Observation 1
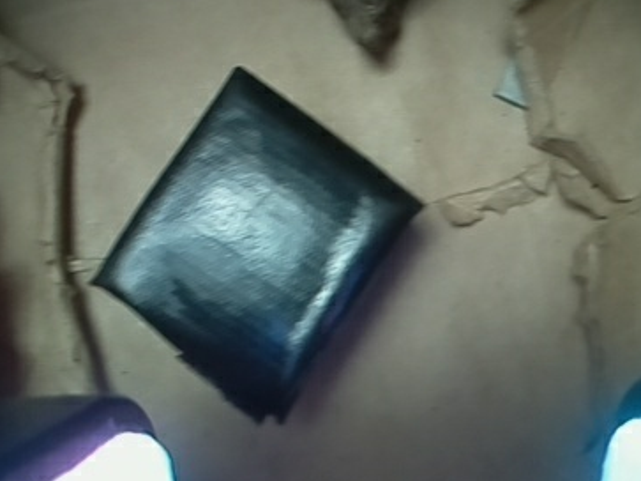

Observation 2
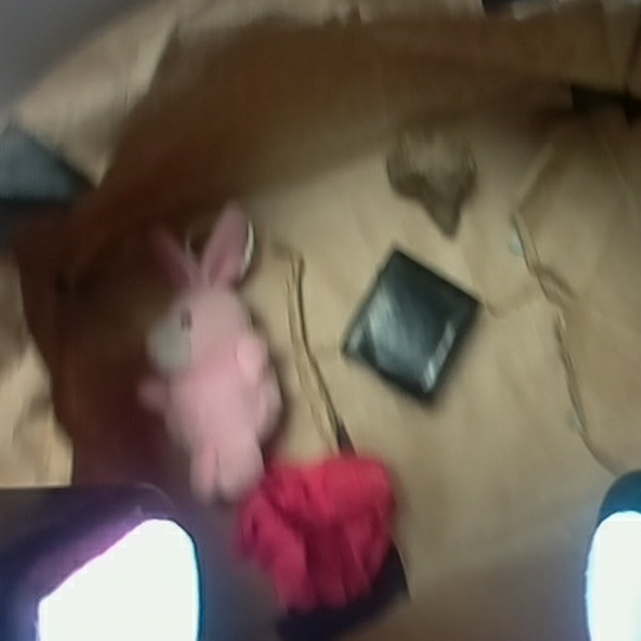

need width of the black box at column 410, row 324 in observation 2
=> ~4 cm
